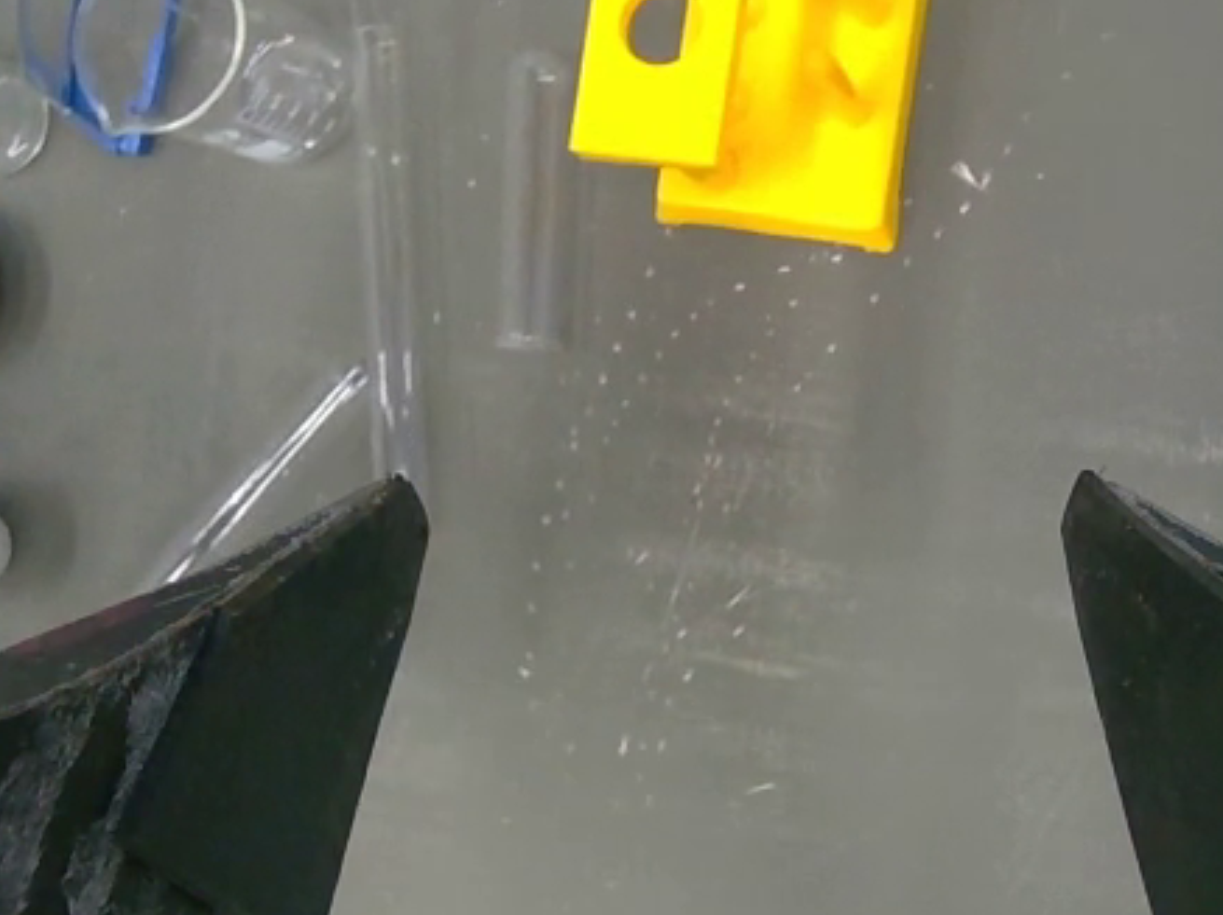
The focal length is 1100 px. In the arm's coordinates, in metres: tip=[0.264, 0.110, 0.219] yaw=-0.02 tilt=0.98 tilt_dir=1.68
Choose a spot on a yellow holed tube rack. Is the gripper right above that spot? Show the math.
Yellow holed tube rack: at (810, 144)
Going straight down, the gripper lands at: (869, 478)
Gap right in the image ≈ -0.016 m
Gap up in the image ≈ 0.105 m
Image right, in the arm's axes = (cos(yaw), sin(yaw)) = (cos(-0.02), sin(-0.02)) = (1.000, -0.020)
Image up, in the arm's axes = (-sin(yaw), cos(yaw)) = (0.020, 1.000)
Move = gap right * image right + gap up * image up = -0.016 * (1.000, -0.020) + 0.105 * (0.020, 1.000) = (-0.014, 0.105) m
Goal = tip + move = (0.264, 0.110) + (-0.014, 0.105) = (0.250, 0.215) m
Distance to move = sqrt((-0.014)^2 + 0.105^2) = 0.106 m
Lined up (within 0.02 m)? 0.106 >= 0.02, so no
